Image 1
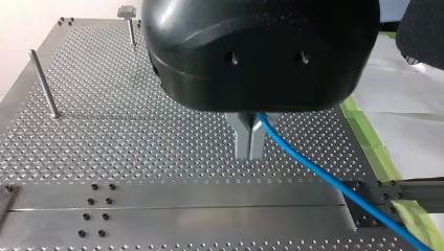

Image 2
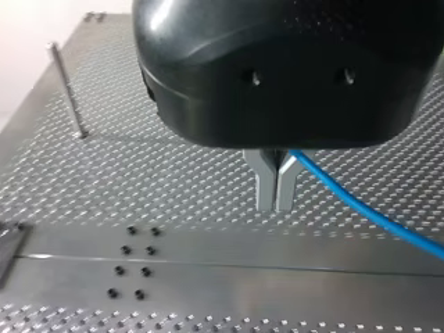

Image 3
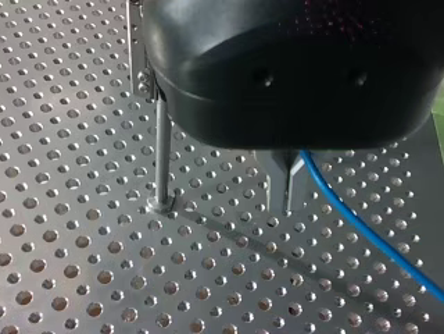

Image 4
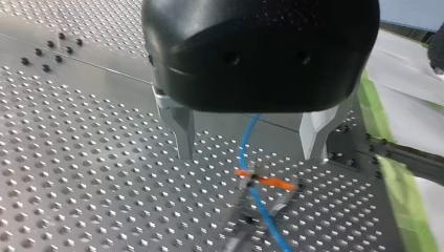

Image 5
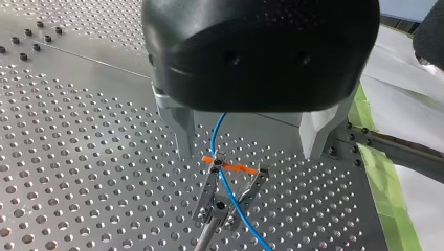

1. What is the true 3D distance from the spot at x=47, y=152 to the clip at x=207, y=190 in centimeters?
roughly 23.4 cm
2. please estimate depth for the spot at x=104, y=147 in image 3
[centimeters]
roughly 31.8 cm
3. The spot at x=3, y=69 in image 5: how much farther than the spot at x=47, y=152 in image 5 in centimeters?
roughly 6.9 cm
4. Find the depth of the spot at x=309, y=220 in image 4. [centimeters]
roughly 37.3 cm
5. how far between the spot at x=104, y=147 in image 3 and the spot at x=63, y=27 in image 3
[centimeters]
roughly 13.5 cm
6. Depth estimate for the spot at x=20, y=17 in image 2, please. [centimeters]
roughly 155.7 cm
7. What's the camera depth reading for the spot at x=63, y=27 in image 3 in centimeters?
roughly 38.3 cm
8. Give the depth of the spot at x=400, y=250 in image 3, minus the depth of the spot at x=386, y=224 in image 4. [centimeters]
-10.1 cm
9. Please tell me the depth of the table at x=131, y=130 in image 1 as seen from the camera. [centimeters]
roughly 67.6 cm
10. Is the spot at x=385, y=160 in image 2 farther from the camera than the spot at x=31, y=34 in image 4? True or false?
true
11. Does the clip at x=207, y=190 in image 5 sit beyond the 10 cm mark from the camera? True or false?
true
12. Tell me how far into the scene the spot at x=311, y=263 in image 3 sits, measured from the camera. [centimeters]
roughly 28.6 cm
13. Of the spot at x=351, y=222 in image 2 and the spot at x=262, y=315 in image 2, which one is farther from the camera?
the spot at x=351, y=222 in image 2
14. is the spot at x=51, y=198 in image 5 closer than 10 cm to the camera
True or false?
false
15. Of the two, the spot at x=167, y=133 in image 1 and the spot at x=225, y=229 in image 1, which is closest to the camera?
the spot at x=225, y=229 in image 1
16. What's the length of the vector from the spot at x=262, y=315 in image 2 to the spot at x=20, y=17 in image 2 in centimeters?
roughly 151.0 cm
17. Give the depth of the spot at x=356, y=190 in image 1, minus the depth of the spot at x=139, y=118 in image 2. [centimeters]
-12.9 cm
